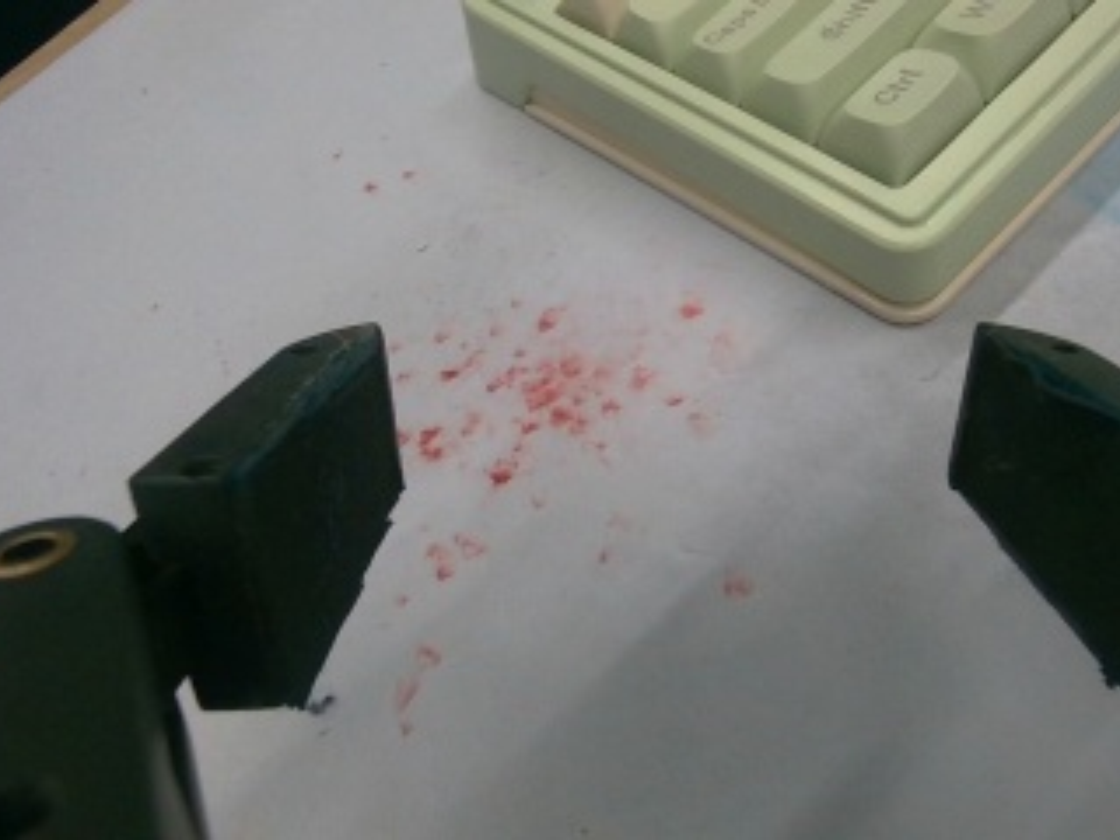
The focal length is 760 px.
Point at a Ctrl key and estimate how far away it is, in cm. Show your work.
Pixel: (918, 99)
Endpoints: (854, 164), (958, 60)
Span in pixels = sqrt((958 - 854)^2 + (164 - 60)^2) = 147 px
Actual span: about 2.3 cm
Distance from the camera = focal length * actual span / span in pixels = 760 * 2.3 / 147 = 11.9 cm
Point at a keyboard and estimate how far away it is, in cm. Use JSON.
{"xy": [866, 131], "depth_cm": 12.5}
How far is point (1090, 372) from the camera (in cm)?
8.4
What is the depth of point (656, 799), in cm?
11.3
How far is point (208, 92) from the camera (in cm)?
26.8
